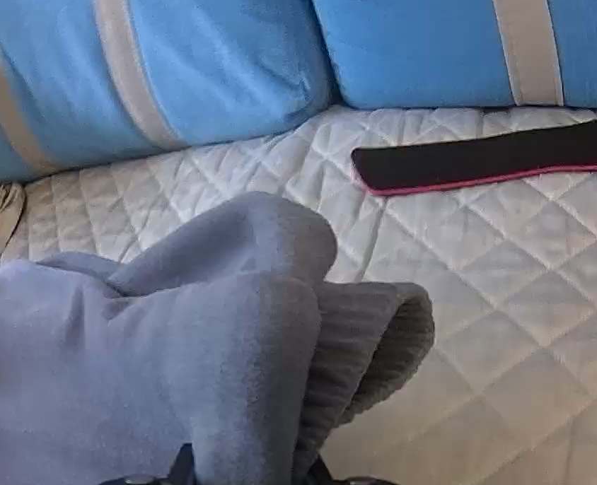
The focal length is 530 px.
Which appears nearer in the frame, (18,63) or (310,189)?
(310,189)

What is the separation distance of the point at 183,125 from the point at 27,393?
405 millimetres

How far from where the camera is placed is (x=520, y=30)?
0.368 m

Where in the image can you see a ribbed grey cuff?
(383,347)

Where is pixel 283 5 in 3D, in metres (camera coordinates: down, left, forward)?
(-0.227, 0.009, 0.465)

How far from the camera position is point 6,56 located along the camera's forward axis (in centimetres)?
56.0

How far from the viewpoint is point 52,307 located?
0.209 m

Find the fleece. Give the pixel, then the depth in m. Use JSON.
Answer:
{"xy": [107, 375], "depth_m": 0.175}

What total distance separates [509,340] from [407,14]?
279mm

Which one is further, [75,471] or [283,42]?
[283,42]

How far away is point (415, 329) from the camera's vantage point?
151mm

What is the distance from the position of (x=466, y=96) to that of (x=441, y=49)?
0.152 ft

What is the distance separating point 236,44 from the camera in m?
0.478

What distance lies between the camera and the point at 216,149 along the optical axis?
55.3cm

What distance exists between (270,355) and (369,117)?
386 mm

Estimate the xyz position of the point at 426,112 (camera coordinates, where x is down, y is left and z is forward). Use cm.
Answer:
(-11.8, -11.5, 45.3)

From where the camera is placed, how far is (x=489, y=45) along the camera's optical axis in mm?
390

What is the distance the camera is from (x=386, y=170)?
41.2 centimetres

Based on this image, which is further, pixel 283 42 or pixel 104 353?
pixel 283 42
